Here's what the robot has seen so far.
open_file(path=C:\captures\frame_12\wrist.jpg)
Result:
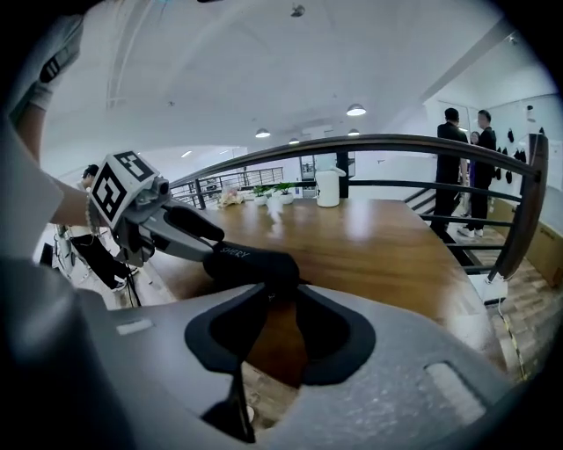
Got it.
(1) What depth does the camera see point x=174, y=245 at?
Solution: approx. 14 cm
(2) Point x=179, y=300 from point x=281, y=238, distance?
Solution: approx. 23 cm
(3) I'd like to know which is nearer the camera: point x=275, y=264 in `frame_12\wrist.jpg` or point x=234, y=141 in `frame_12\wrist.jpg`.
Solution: point x=275, y=264 in `frame_12\wrist.jpg`
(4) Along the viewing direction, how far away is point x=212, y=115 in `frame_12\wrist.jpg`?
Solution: approx. 274 cm
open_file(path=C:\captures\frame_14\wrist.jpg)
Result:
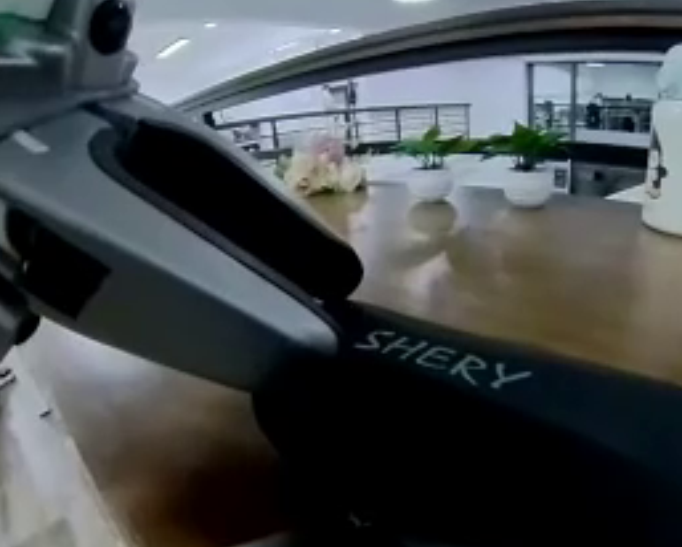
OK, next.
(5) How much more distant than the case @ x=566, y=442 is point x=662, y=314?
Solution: approx. 13 cm
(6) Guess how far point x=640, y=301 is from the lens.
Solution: approx. 22 cm
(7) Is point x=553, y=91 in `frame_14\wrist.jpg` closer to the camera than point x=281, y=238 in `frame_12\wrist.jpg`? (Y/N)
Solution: N
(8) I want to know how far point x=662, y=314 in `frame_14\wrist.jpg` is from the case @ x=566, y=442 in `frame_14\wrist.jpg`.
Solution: approx. 20 cm
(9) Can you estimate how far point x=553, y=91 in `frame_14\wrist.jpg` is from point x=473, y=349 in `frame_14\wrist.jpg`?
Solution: approx. 625 cm
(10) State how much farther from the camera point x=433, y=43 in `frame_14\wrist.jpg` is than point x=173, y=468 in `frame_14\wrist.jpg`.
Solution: approx. 52 cm
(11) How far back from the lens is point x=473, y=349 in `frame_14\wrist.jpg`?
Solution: approx. 10 cm
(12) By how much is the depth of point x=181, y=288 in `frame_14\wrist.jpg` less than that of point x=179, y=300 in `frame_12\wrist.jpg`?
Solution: 8 cm
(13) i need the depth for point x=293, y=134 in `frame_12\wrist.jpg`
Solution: approx. 478 cm
